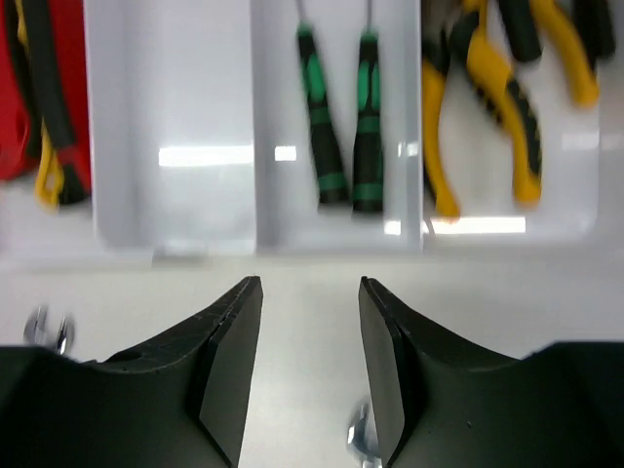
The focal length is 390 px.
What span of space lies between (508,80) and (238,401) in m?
0.171

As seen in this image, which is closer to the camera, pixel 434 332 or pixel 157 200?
pixel 434 332

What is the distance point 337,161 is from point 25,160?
0.171 meters

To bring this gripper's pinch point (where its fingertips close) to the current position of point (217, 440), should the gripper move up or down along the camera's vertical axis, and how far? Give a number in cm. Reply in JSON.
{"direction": "down", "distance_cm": 2.7}

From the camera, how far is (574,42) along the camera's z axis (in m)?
0.185

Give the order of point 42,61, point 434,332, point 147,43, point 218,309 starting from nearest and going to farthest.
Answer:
point 434,332 → point 218,309 → point 42,61 → point 147,43

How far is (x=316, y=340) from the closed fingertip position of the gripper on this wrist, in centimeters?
8.3

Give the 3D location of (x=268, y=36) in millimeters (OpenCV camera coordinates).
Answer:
(-22, -107, 209)

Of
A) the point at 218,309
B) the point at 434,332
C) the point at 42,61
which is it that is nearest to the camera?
the point at 434,332

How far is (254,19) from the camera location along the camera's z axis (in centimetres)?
20.9

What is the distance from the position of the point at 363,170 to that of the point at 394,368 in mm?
128

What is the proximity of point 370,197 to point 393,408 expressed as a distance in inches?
4.87

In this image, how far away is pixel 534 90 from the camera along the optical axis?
0.201 metres

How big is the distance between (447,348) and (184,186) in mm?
179

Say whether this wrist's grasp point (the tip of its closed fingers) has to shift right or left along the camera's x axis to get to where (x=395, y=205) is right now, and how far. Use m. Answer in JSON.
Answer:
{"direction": "right", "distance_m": 0.047}

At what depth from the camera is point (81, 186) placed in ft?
0.626

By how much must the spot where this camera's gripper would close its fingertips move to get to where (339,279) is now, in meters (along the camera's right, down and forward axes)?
(0.018, 0.006, 0.069)

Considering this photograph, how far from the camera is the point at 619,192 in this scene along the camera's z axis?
0.203 metres

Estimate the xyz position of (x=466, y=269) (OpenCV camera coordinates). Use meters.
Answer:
(0.087, 0.021, 0.212)

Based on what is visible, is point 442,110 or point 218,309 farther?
point 442,110

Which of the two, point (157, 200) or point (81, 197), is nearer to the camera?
point (81, 197)

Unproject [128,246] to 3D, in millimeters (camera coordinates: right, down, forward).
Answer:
(-100, 8, 211)

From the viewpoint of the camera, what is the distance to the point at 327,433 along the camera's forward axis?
0.733 feet

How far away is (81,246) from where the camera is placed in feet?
0.748

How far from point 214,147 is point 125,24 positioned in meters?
0.087

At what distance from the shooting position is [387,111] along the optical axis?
0.205 m

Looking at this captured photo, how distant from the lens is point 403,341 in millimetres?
83
